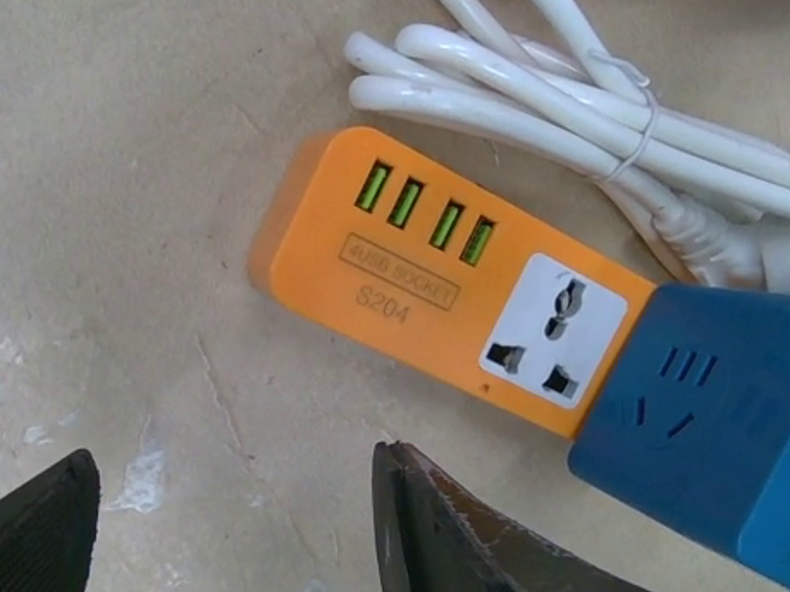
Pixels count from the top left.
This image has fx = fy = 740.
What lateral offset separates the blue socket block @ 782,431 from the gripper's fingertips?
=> Right 0.110 meters
